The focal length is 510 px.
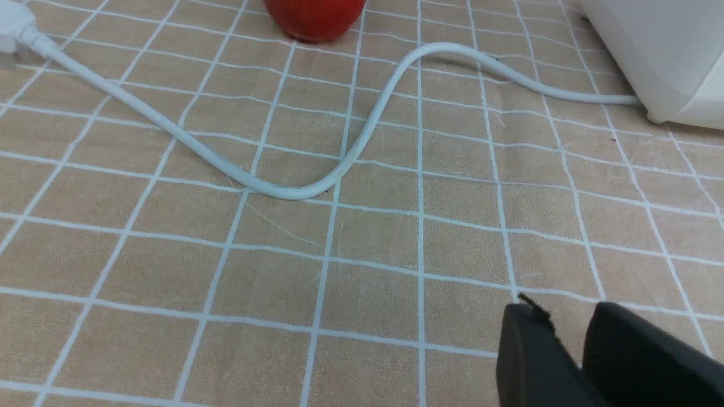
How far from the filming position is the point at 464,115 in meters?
0.343

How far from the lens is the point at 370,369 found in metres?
0.202

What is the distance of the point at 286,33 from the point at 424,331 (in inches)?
9.50

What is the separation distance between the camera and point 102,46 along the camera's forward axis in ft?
1.007

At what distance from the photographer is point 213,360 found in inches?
7.48

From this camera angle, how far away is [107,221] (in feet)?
0.727

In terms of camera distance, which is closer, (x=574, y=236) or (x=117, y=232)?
(x=117, y=232)

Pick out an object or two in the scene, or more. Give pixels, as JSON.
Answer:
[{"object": "cord", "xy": [293, 192]}]

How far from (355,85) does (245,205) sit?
13.1 cm

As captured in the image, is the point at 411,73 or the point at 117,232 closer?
the point at 117,232

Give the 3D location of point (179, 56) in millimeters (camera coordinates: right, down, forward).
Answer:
(-111, -90, 317)

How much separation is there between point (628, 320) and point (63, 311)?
186 mm

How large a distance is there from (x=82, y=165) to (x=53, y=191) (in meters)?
0.019

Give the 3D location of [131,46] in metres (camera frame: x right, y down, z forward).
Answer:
(-0.139, -0.095, 0.314)

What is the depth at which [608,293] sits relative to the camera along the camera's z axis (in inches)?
10.22

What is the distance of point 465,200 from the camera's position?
0.284 m

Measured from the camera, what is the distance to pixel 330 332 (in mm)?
209

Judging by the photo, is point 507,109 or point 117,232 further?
point 507,109
